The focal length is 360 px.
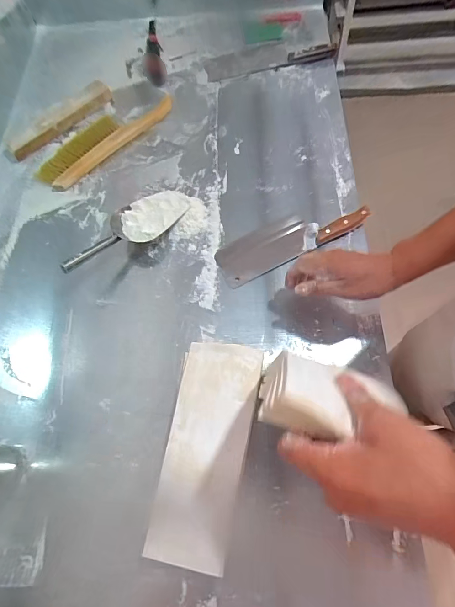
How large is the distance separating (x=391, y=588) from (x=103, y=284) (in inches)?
25.16

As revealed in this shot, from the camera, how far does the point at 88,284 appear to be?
67.0 cm

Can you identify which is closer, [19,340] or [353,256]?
[353,256]

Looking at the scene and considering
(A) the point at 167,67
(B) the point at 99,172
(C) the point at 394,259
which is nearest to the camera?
(C) the point at 394,259

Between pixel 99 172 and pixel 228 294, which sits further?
pixel 99 172

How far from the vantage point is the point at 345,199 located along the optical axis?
0.72 metres

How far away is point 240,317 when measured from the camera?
639 mm

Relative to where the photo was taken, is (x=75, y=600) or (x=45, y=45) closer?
(x=75, y=600)

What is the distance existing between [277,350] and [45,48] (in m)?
1.09

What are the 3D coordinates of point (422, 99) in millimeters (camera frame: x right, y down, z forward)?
(1189, -1242, 2179)

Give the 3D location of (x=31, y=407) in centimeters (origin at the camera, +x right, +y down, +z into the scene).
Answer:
(-33.1, 17.4, 60.2)

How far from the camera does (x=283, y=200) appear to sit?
739 mm

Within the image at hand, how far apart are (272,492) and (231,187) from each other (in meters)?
0.57

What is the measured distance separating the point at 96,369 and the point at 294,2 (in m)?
1.12

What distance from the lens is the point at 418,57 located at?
7.414ft

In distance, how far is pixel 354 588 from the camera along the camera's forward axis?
0.47 meters

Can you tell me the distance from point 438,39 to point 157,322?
257.7cm

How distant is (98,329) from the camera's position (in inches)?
25.07

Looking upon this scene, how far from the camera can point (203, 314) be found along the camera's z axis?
646 millimetres

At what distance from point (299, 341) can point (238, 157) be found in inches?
17.30

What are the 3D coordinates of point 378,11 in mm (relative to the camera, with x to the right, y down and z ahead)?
(829, -1596, 1954)

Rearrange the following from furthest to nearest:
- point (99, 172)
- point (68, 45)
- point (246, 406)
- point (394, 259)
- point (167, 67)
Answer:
point (68, 45) → point (167, 67) → point (99, 172) → point (246, 406) → point (394, 259)

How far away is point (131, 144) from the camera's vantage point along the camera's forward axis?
2.677ft
